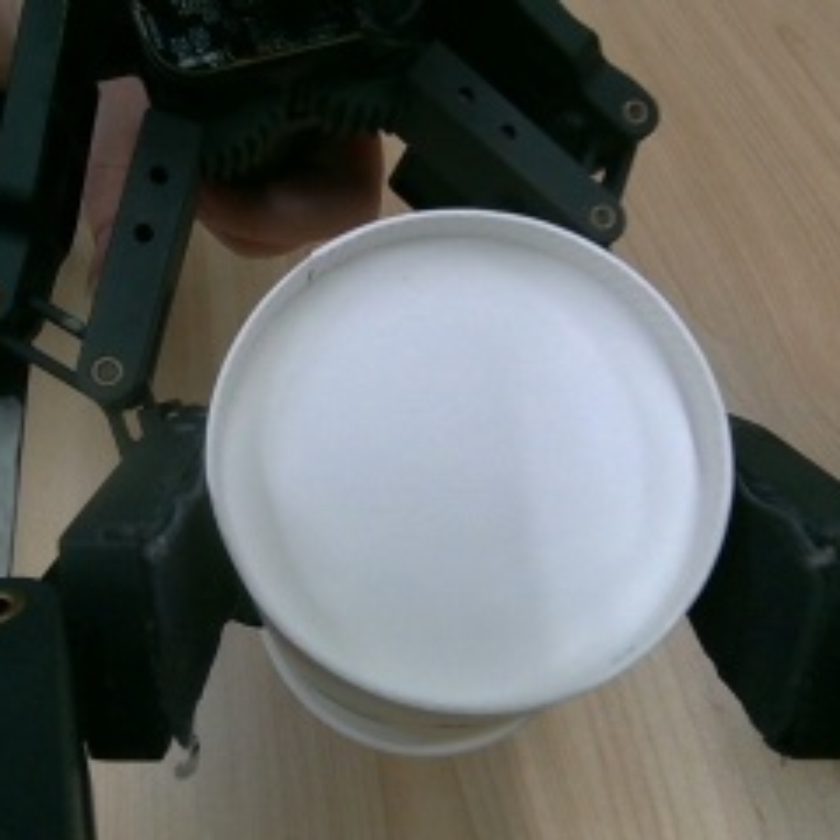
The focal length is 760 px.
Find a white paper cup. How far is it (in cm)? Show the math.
Location: (474, 463)
Edge pixels: (351, 236), (578, 690)
Span in pixels = sqrt((578 - 351)^2 + (690 - 236)^2) = 508 px
Physical span: about 5.4 cm
Depth = focal length * physical span / span in pixels = 760 * 5.4 / 508 = 8.1 cm
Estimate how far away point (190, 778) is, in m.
0.216
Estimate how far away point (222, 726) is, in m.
0.222
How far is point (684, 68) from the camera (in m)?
0.329
